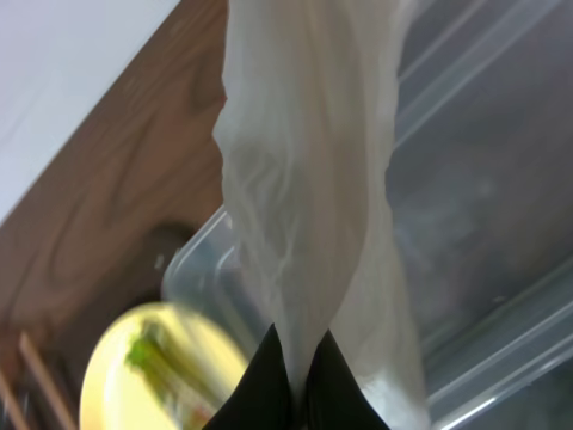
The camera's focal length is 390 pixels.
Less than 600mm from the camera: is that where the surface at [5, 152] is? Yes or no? yes
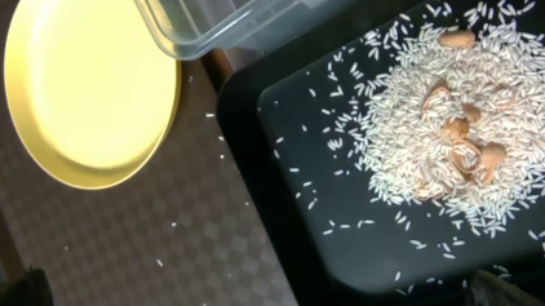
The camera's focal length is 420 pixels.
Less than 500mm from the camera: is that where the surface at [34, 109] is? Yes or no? yes
